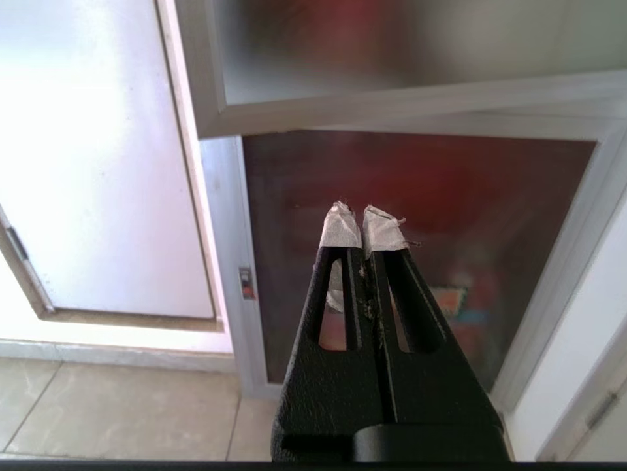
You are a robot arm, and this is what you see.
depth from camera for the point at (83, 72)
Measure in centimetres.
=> 85.2 cm
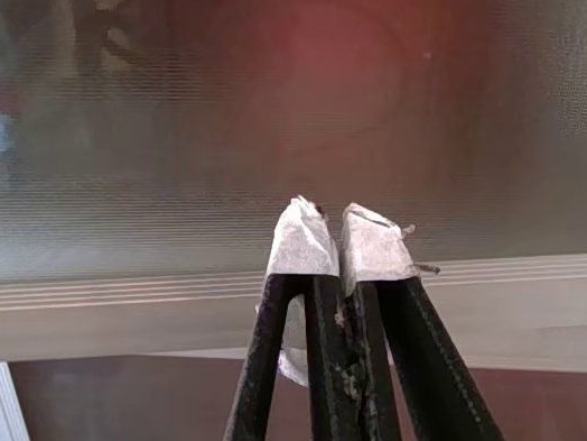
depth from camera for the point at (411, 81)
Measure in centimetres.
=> 29.1 cm
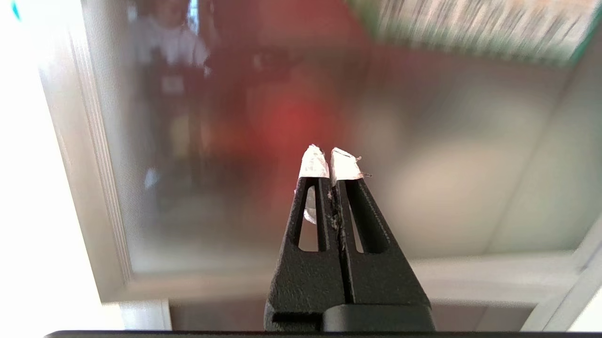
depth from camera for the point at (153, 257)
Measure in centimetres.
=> 37.8 cm
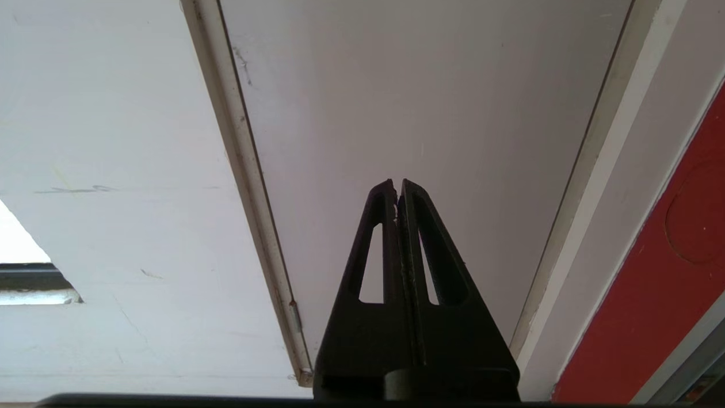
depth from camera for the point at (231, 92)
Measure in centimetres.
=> 53.5 cm
